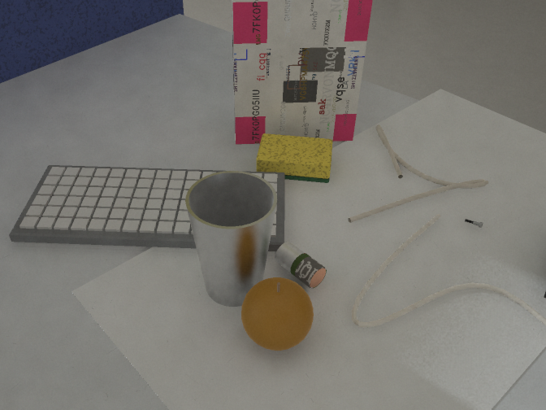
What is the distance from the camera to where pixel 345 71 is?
0.707 meters

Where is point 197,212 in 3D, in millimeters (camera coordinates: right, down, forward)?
(-71, 7, 518)

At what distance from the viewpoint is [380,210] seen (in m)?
0.656

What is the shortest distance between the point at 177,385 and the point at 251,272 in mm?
118

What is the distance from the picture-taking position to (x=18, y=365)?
486 mm

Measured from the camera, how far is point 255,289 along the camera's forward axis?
1.610 feet

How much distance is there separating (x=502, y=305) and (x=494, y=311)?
0.013 meters

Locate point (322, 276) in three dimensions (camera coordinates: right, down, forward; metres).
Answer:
(0.051, 0.073, 0.566)

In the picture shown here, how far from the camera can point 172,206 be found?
632 mm

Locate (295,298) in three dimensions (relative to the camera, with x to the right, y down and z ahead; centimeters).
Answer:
(1.9, 8.1, 48.0)

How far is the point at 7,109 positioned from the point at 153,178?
0.315m

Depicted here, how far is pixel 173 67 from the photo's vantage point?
3.080 feet

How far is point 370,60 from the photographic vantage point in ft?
9.285

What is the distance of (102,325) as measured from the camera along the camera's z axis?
0.521m

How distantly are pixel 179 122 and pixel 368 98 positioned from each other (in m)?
0.298

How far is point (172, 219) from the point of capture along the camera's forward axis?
0.615 metres

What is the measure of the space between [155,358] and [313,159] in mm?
316
